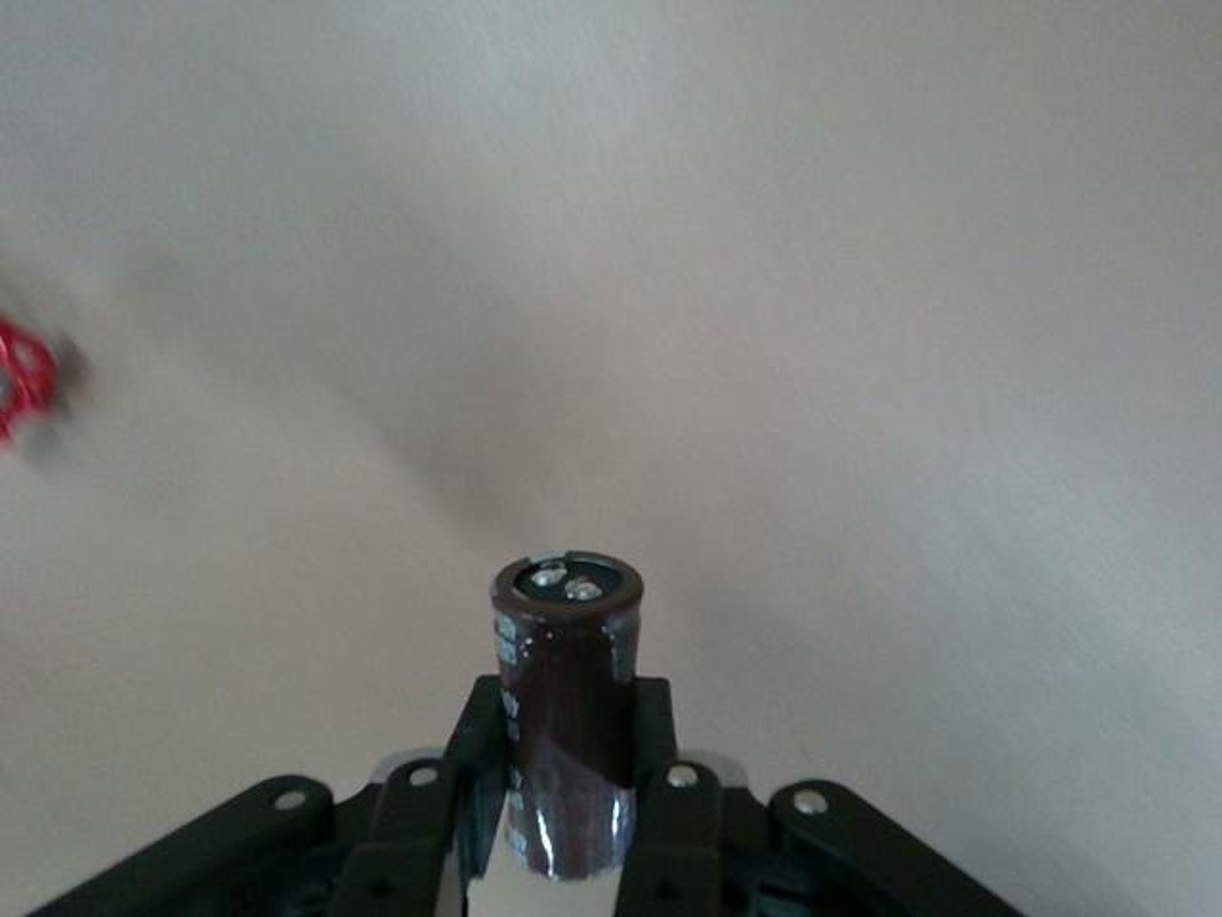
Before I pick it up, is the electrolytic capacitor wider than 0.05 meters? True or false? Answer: False
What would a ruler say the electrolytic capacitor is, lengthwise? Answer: 0.066 meters
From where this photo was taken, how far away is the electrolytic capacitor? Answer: 0.137 meters
